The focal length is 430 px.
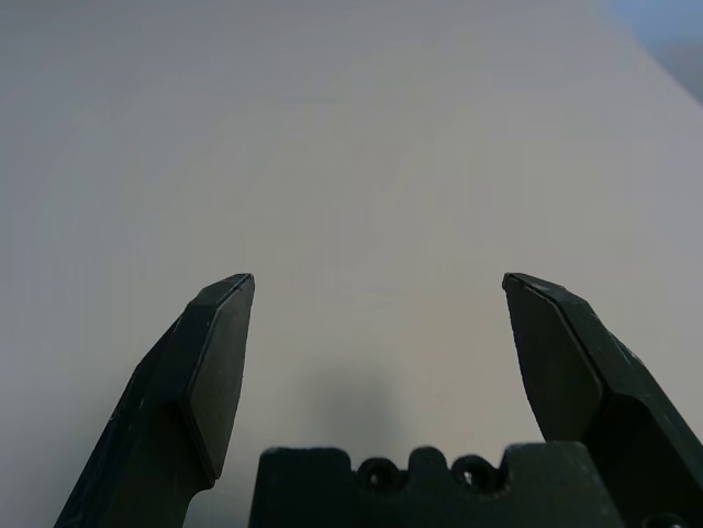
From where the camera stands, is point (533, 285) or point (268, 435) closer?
point (533, 285)

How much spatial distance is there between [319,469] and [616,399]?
0.183ft

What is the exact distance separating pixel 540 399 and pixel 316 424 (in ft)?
0.414

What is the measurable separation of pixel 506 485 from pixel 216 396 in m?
0.060

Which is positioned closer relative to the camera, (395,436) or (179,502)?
(179,502)

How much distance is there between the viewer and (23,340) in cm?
23.8

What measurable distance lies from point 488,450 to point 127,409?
17.0 cm

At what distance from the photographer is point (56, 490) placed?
18.2 centimetres

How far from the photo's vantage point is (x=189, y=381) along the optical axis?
8.0 centimetres

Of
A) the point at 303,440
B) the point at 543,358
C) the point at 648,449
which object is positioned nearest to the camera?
the point at 648,449

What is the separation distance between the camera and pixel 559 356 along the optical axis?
0.315 ft

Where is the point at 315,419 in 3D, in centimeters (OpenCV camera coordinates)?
(-1.3, 7.4, 20.6)

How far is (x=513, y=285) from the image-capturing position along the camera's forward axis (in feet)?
0.399

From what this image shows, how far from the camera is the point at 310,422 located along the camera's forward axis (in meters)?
0.205

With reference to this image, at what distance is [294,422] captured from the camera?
0.205 meters

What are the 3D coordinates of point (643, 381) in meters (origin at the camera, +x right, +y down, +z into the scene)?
(0.056, 0.022, 0.080)

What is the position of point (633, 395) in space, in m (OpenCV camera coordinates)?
(0.051, 0.023, 0.077)

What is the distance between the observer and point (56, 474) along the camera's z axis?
18.7cm

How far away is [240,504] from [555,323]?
5.90 inches

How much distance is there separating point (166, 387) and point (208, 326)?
19 millimetres

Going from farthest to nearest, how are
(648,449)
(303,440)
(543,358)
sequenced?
1. (303,440)
2. (543,358)
3. (648,449)

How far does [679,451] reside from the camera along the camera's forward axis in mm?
68

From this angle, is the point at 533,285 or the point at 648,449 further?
the point at 533,285
